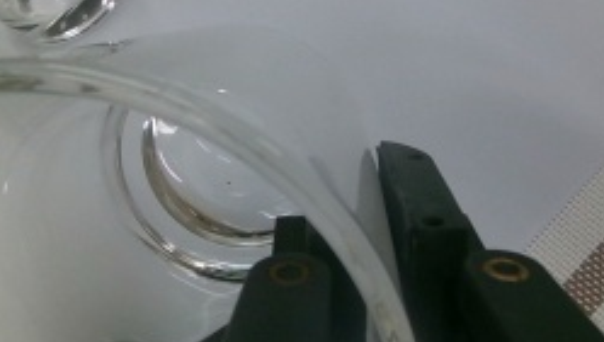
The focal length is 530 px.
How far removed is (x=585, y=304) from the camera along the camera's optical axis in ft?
0.526

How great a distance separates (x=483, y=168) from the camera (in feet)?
0.595

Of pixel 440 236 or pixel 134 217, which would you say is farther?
pixel 134 217

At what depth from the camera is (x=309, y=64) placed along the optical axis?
0.212m

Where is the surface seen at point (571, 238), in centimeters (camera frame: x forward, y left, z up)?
(16.7, -8.7, -2.2)

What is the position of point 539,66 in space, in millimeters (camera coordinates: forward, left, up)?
(187, -86, 38)

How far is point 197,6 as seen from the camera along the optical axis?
0.775ft

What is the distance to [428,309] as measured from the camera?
0.252 feet

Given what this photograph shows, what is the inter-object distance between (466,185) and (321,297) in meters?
0.127

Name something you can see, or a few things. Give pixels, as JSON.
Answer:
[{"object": "glass", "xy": [47, 229]}]

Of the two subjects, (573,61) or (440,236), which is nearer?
(440,236)

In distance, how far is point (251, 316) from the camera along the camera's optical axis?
0.064 metres

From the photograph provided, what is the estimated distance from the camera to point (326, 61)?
210 millimetres

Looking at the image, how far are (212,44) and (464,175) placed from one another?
118 millimetres

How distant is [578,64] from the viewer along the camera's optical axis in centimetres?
18.4

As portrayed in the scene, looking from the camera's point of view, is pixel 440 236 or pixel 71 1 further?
pixel 71 1

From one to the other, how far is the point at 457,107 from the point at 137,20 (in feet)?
0.491

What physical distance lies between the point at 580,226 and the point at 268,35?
139 mm
